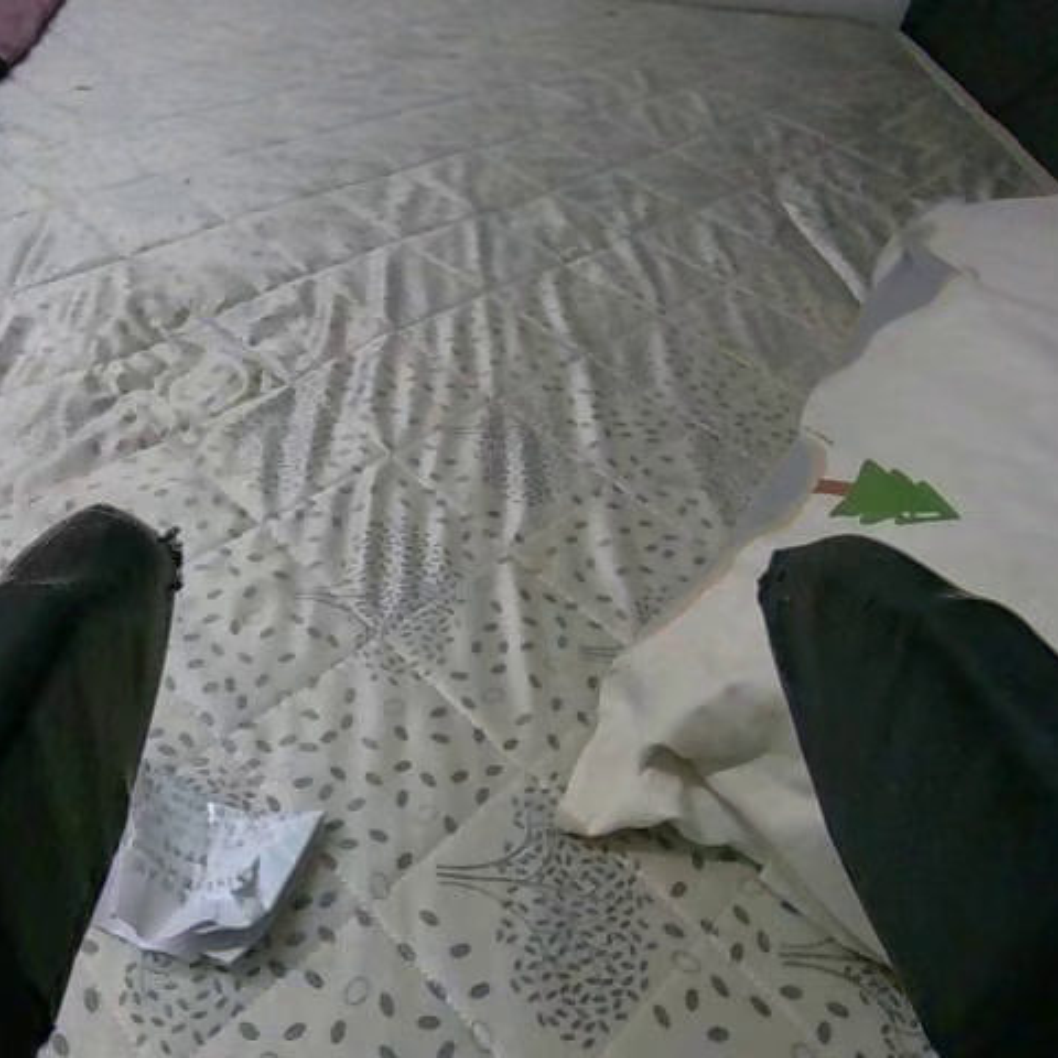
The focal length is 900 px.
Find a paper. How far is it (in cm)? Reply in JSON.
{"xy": [203, 871], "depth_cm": 36.4}
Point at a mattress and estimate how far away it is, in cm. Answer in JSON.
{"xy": [448, 307], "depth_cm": 67.9}
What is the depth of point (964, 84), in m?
1.09
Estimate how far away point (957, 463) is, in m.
0.39
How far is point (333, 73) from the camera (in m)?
0.95
